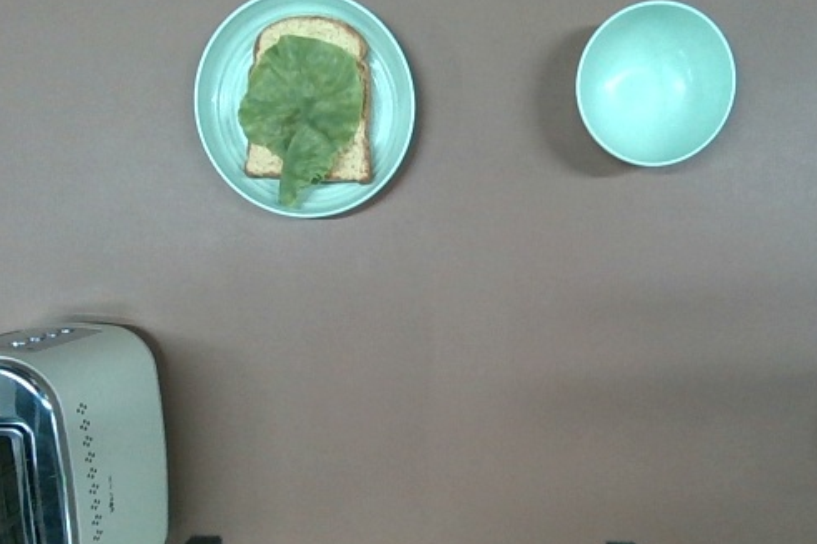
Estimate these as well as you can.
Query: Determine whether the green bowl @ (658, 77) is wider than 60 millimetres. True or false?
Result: True
